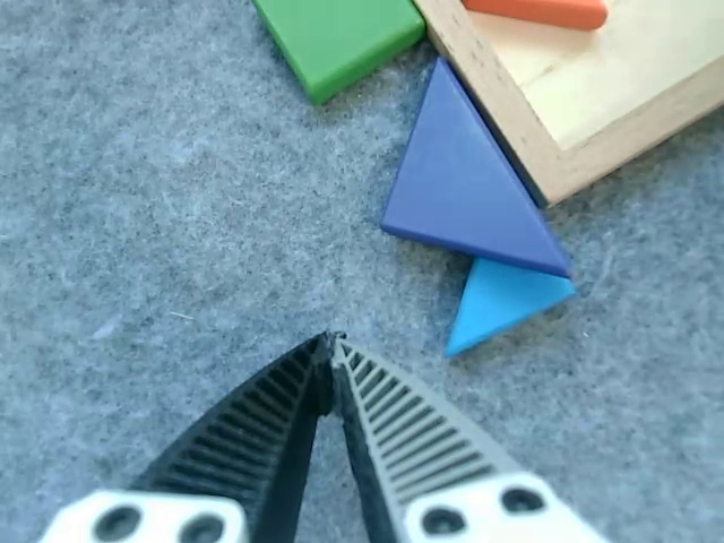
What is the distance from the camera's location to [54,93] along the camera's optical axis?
0.515 feet

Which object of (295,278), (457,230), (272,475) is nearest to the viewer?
(272,475)

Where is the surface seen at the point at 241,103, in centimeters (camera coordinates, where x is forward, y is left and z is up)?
(14.7, 3.5, 4.8)

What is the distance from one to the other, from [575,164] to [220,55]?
103mm

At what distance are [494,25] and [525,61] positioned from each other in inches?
0.49

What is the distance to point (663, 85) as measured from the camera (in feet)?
0.415

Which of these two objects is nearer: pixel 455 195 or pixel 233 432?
pixel 233 432

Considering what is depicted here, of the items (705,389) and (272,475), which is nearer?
(272,475)

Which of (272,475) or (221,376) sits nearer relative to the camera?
(272,475)

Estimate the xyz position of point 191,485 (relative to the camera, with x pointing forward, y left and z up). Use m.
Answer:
(0.081, 0.027, -0.034)

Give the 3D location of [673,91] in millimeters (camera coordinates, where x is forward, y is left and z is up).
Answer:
(120, -73, 43)

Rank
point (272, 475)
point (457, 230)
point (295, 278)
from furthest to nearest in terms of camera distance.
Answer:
point (295, 278)
point (457, 230)
point (272, 475)

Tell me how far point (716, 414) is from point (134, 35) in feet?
0.616

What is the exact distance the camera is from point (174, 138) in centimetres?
14.9

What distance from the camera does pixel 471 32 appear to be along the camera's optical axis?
0.129 m

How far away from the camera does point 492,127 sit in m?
0.127

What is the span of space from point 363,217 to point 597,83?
6.8 cm

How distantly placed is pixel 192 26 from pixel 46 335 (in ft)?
0.328

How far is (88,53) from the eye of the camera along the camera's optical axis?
156 mm

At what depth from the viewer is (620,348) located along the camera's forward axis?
0.411ft

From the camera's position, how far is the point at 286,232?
0.464 ft

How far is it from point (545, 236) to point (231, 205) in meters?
0.085

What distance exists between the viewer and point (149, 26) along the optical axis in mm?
154
